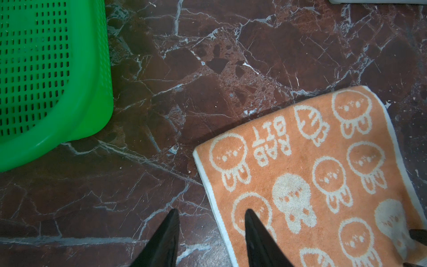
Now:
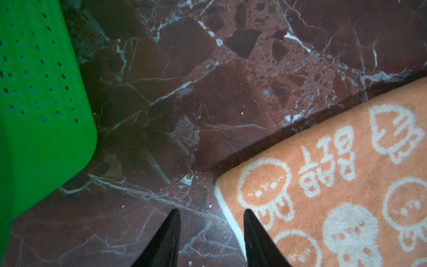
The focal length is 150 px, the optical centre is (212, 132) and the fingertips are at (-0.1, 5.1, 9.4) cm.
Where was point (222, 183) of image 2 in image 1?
[199, 147]
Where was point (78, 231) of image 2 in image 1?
[78, 187]
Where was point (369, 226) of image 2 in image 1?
[305, 190]
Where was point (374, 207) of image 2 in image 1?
[306, 175]
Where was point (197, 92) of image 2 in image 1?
[186, 90]
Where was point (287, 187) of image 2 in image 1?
[245, 157]
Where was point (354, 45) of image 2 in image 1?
[284, 73]
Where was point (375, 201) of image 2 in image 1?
[306, 171]
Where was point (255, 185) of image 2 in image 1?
[222, 150]
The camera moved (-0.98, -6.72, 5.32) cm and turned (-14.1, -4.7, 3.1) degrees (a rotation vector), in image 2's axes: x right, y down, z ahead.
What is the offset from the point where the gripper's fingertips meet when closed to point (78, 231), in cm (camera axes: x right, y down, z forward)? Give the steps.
In image 1: (78, 187)
Lens distortion: small
Corrected for the turn = (78, 187) rotated by (14.1, 4.7, -3.1) degrees = (107, 152)
Disparity in y = 152 − 231 = -79 px
Pixels from centre = 152 − 132 = 20 px
Depth = (focal length × move down − pixels from centre × move ahead) ÷ disparity = (150 × (-6.72) − 20 × 5.32) ÷ (-79) = (-1008 − 106.4) ÷ (-79) = -1114.4 ÷ (-79) = 14.1 cm
Right of the camera ≈ -12.6 cm
Down from the camera ≈ 8.7 cm
From the fingertips = (right, down, depth) − fingertips = (-12.6, 8.7, 14.1) − (-0.1, 5.1, 9.4) = (-12.5, 3.6, 4.7) cm
If I closed now, would that point be between the fingertips? no
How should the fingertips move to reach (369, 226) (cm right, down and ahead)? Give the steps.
In image 1: (305, 190)
Lens distortion: small
Corrected for the turn = (305, 190) rotated by (14.1, 4.7, -3.1) degrees = (319, 147)
Disparity in y = 147 − 226 = -79 px
Pixels from centre = 147 − 132 = 15 px
Depth = (focal length × move down − pixels from centre × move ahead) ÷ disparity = (150 × (-6.72) − 15 × 5.32) ÷ (-79) = (-1008 − 79.8) ÷ (-79) = -1087.8 ÷ (-79) = 13.8 cm
Right of the camera ≈ 14.5 cm
Down from the camera ≈ 8.1 cm
From the fingertips = (right, down, depth) − fingertips = (14.5, 8.1, 13.8) − (-0.1, 5.1, 9.4) = (14.6, 3.0, 4.4) cm
If I closed now, would that point be between the fingertips? no
